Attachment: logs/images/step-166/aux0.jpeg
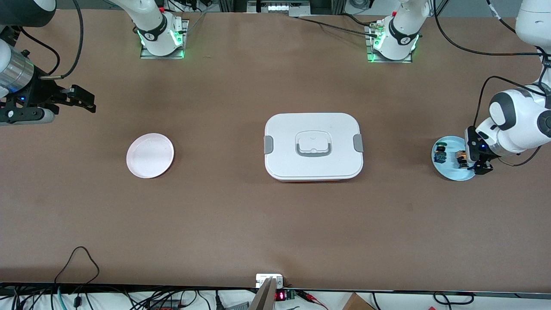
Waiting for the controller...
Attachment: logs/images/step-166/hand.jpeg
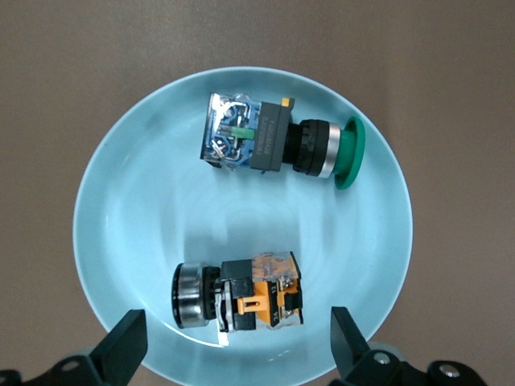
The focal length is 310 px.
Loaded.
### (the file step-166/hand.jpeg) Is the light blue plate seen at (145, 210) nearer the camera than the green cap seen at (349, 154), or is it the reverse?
It looks like the green cap is nearer.

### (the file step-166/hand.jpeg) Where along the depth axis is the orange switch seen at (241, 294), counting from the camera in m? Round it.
Somewhere near 0.16m.

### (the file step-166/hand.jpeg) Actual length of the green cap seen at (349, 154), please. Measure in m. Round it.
I make the green cap seen at (349, 154) about 0.04m.

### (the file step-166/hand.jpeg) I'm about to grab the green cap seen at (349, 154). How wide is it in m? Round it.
0.01m or so.

